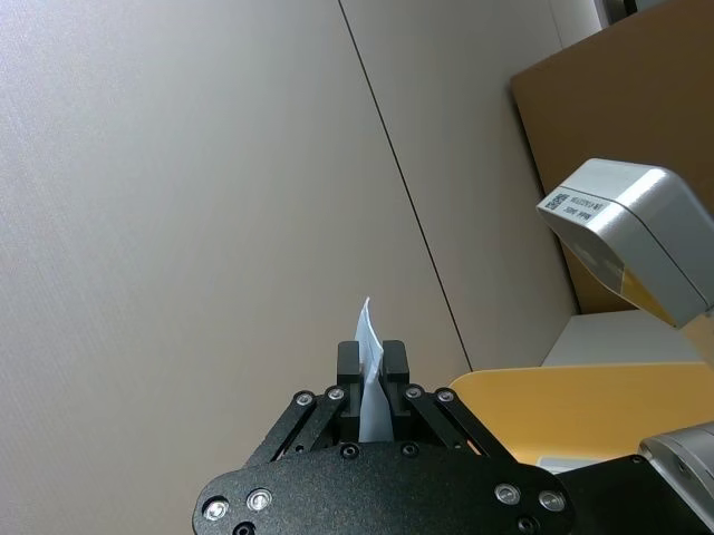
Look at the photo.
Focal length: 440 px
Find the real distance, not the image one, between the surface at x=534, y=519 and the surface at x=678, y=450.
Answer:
10.1 cm or so.
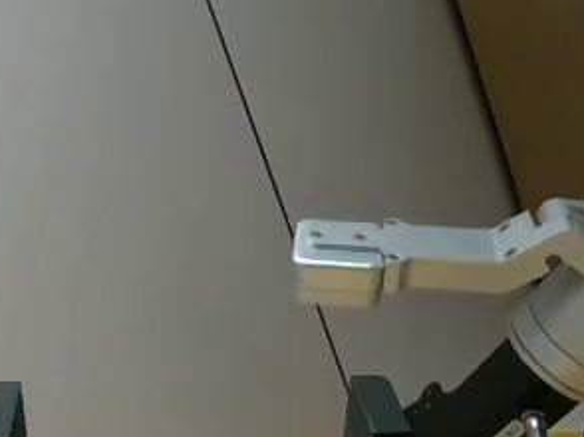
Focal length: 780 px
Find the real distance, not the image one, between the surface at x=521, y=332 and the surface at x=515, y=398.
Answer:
3.4 cm or so.
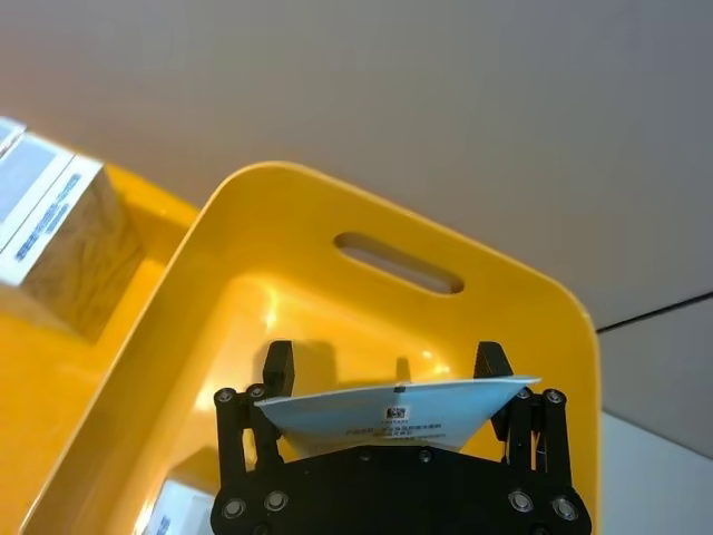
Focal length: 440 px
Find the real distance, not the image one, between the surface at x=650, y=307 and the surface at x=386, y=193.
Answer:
14.9 cm or so.
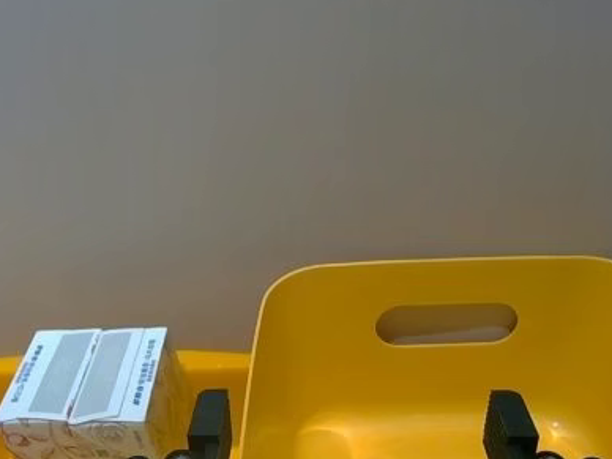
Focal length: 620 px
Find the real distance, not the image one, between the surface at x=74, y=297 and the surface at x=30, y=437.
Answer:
10.7 cm or so.
